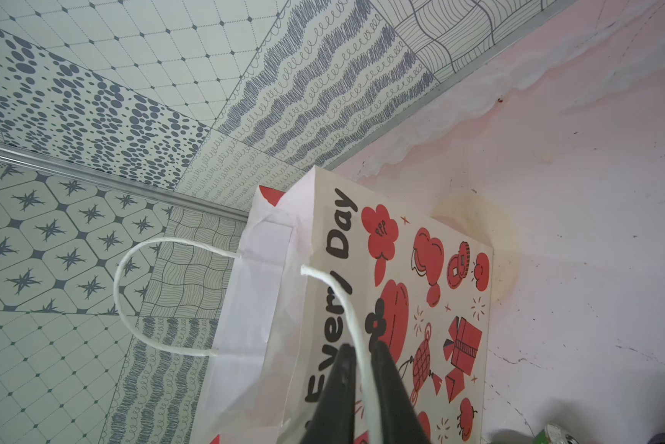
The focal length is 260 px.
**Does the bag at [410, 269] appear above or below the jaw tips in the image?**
In the image, the bag at [410, 269] is above the jaw tips.

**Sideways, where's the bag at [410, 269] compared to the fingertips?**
Roughly 41 millimetres right.

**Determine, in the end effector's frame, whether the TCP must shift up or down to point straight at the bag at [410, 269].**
It's down in the gripper's frame.

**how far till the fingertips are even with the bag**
About 108 millimetres, forward only.

